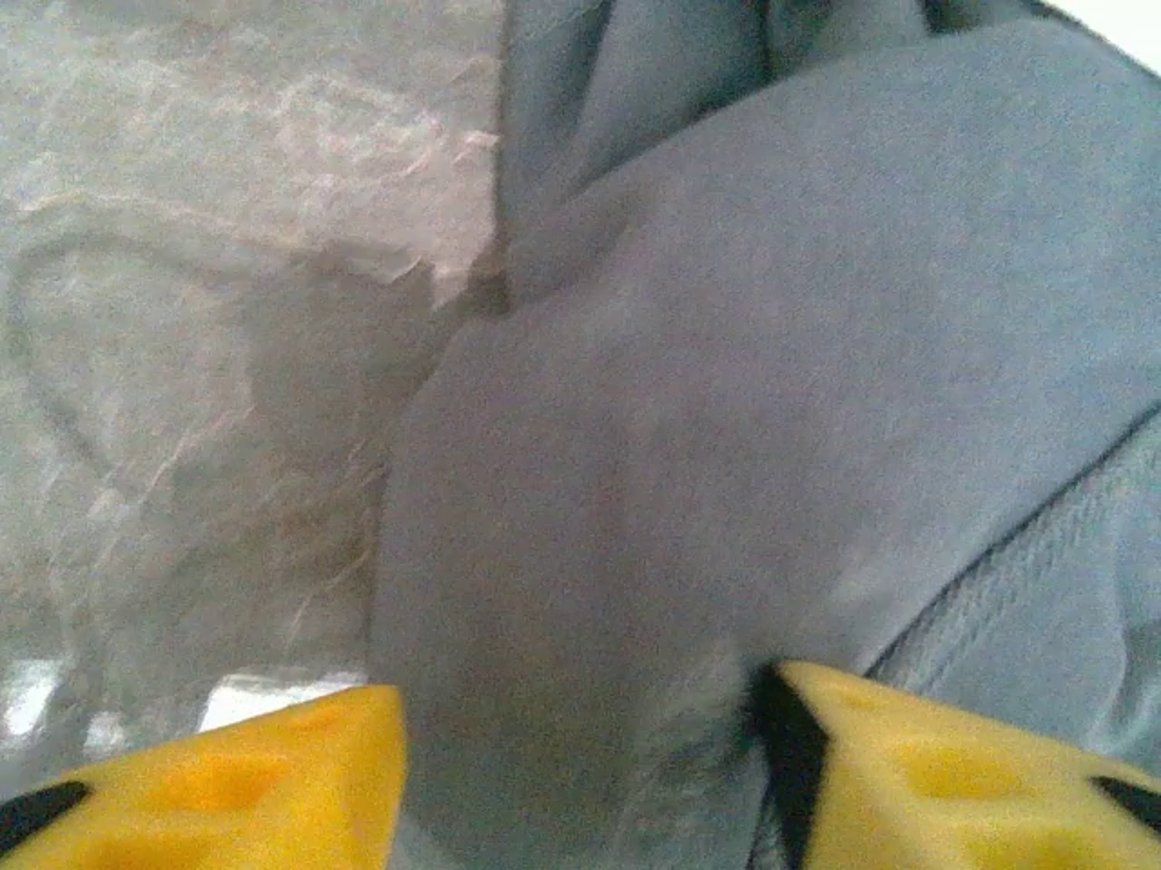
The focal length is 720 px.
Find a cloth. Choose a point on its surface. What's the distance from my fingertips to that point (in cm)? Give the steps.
Where the fingertips would meet: at (580, 700), depth ~ 9.4 cm
Cloth: at (828, 330), depth ~ 8.9 cm
Forward = object depth - fingertip depth = 8.9 - 9.4 = -0.5 cm
Right of the fingertips ~ 3.1 cm
Down from the fingertips ~ -4.8 cm
Distance = sqrt(forward**2 + right**2 + down**2) = sqrt((-0.5)**2 + 3.1**2 + (-4.8)**2) = 5.7 cm
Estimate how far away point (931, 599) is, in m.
0.092
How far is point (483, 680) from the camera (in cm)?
9.9
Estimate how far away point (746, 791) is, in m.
0.094
